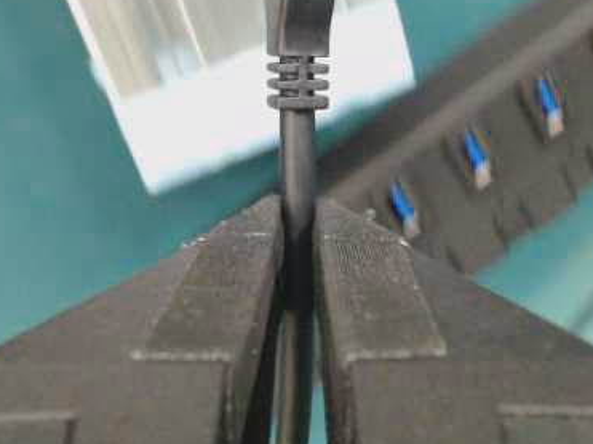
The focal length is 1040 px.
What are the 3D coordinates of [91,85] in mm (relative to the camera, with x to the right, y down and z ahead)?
(-45, -30, 227)

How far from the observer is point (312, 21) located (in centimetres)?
15.2

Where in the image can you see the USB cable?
(299,142)

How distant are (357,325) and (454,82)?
0.160m

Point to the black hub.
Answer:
(520, 126)

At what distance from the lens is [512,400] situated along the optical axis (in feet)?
0.262

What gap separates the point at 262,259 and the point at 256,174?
0.423 feet

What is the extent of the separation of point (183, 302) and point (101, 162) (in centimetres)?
13.7

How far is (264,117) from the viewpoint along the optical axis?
0.711 ft

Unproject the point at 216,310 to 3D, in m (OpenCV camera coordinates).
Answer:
(-0.008, 0.009, 0.102)

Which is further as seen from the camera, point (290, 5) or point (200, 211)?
point (200, 211)

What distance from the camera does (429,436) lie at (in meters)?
0.076

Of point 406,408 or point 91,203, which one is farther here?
point 91,203

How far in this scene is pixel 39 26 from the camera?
0.713 ft

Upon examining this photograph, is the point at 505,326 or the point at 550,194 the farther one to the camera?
the point at 550,194

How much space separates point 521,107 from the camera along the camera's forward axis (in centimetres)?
24.2

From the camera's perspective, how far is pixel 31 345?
9.0 cm

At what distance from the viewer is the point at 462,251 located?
0.853 feet

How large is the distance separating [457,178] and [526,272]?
53 millimetres
